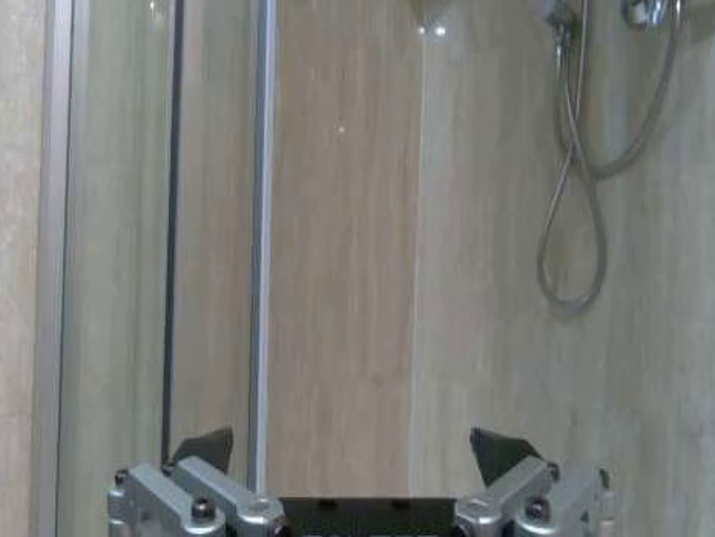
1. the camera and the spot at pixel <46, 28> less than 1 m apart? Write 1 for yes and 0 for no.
1
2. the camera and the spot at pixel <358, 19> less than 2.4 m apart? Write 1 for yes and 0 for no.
1
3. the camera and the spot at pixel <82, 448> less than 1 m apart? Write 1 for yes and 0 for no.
1
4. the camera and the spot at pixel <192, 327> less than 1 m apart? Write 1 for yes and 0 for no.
1
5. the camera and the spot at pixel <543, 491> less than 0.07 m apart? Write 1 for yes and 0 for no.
0
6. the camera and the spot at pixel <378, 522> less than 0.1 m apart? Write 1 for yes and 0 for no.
0
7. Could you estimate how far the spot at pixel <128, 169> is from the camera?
Approximately 0.759 m
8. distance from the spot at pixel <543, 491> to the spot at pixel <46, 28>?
Approximately 0.788 m
